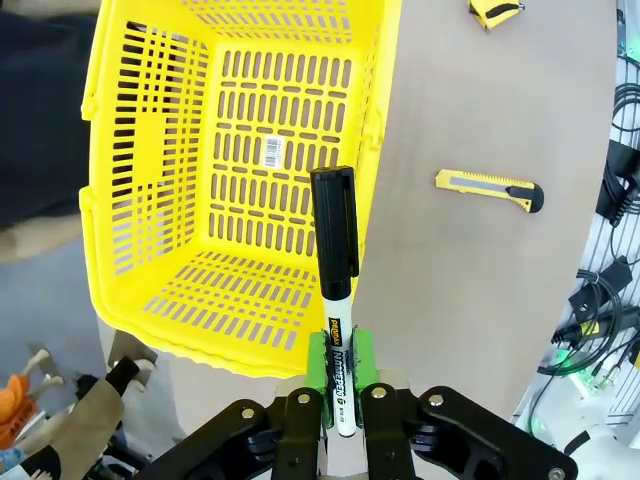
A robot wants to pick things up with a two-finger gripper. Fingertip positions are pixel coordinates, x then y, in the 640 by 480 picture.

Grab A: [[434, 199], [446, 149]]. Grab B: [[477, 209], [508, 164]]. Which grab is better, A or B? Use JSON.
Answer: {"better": "B", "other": "off_balance"}

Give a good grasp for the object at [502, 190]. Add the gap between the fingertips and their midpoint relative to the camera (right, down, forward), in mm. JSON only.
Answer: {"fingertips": [[490, 212], [503, 161]], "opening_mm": 65, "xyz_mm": [218, -68, 401]}

